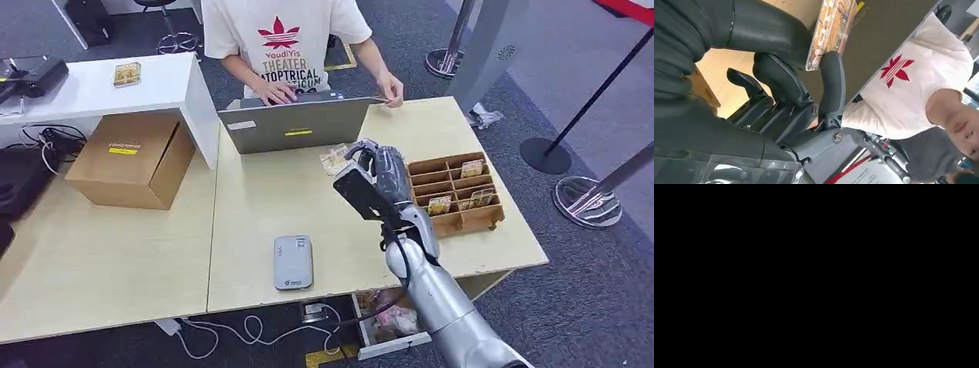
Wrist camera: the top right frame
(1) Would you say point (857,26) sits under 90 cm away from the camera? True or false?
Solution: True.
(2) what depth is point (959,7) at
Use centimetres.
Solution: 204.8 cm.
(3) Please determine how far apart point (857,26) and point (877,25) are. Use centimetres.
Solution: 4.7 cm.
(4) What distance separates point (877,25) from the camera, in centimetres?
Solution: 35.0 cm.
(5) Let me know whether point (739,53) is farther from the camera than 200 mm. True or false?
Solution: True.
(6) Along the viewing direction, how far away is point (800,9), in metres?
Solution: 0.452 m.
